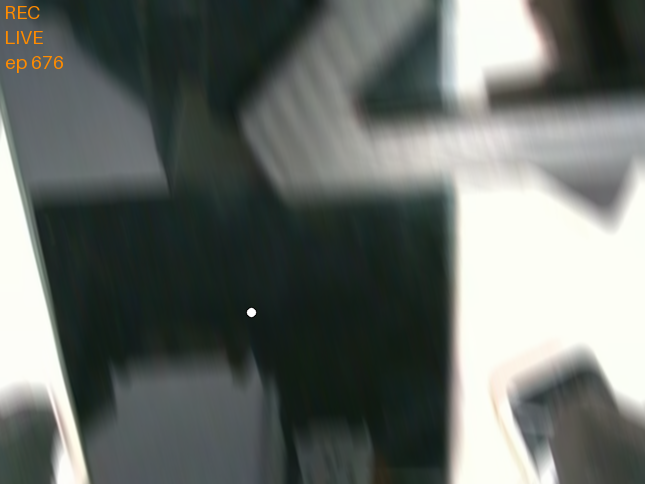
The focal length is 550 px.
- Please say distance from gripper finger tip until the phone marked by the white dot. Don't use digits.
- two centimetres
